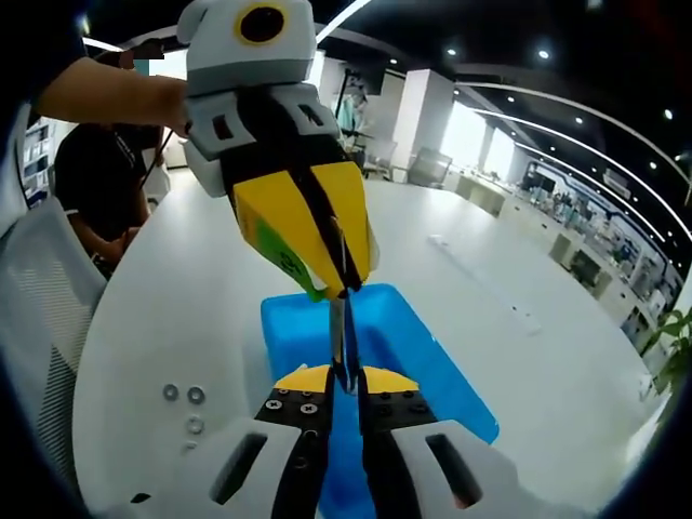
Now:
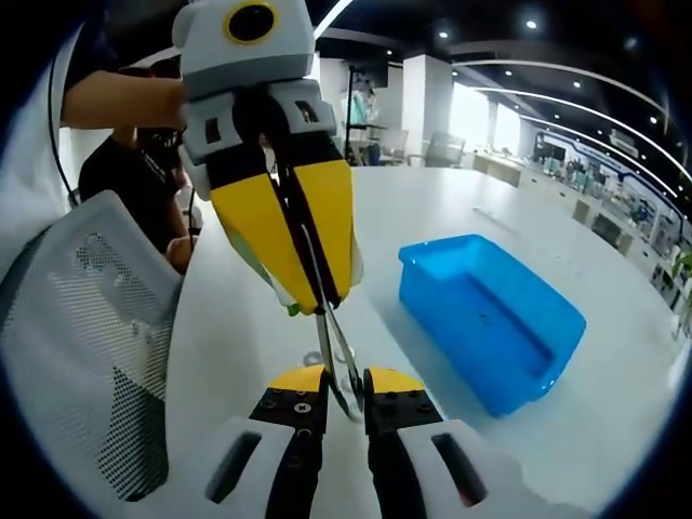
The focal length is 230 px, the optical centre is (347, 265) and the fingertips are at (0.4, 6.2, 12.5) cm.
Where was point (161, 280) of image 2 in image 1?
[86, 282]
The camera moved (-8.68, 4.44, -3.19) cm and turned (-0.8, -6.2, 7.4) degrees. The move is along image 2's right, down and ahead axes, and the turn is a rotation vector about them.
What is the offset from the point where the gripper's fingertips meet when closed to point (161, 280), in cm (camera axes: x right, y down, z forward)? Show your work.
Same point in image 1: (86, 282)
Lens distortion: too large to triangulate
Estimated depth ≈ 20.8 cm
Right of the camera ≈ -22.2 cm
Down from the camera ≈ 1.8 cm
From the fingertips = (right, down, depth) - fingertips = (-22.2, 1.8, 20.8) - (0.4, 6.2, 12.5) = (-22.6, -4.4, 8.3) cm
Between the fingers? no
